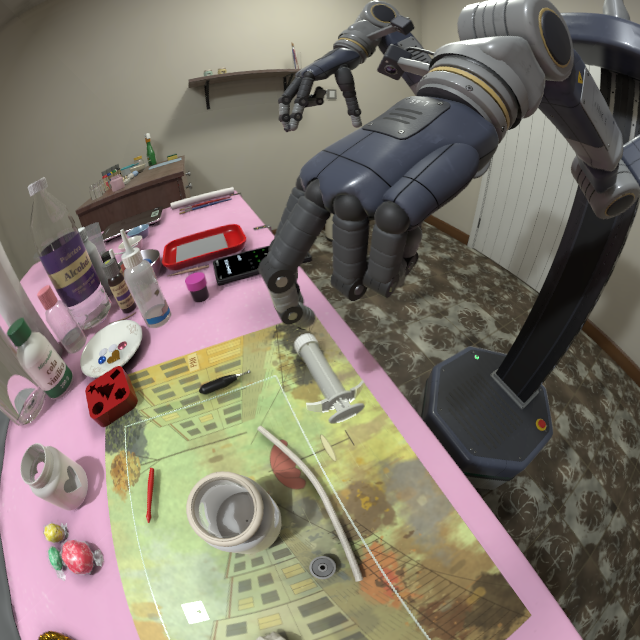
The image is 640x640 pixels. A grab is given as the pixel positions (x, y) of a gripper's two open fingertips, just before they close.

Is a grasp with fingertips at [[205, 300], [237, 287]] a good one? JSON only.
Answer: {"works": false, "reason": "finger_hits_object"}

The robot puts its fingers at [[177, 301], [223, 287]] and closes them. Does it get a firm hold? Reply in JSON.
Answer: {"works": true}

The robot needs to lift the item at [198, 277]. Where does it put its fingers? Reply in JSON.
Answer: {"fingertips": [[184, 299], [215, 287]]}

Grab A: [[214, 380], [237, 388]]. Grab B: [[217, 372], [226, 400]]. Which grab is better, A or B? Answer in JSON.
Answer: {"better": "B", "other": "slips"}

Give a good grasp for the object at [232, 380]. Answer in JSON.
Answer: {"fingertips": [[221, 373], [228, 396]]}

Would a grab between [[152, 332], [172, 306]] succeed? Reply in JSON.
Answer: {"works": true}

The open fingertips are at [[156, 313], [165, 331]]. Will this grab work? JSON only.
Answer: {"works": true}

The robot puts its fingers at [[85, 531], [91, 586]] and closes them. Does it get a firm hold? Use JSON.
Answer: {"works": true}

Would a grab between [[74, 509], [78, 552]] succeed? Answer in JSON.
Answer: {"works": false, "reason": "finger_hits_object"}

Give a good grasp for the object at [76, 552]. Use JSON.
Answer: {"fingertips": [[87, 533], [89, 586]]}

